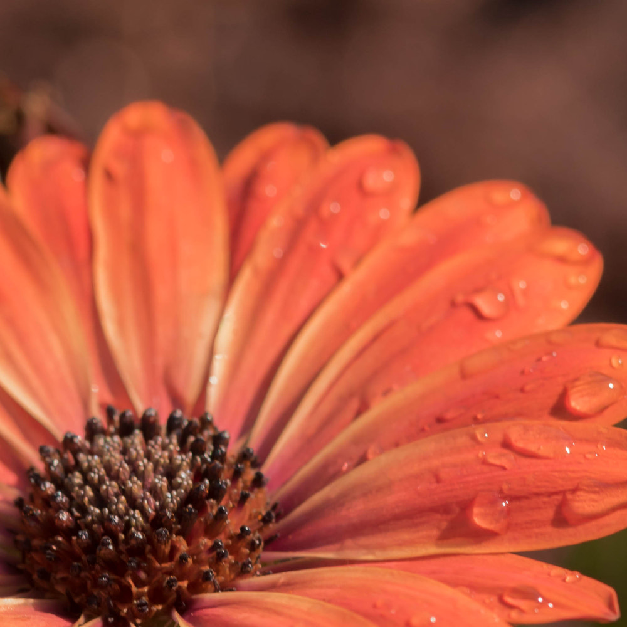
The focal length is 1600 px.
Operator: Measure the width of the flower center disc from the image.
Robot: 0.6 inches.
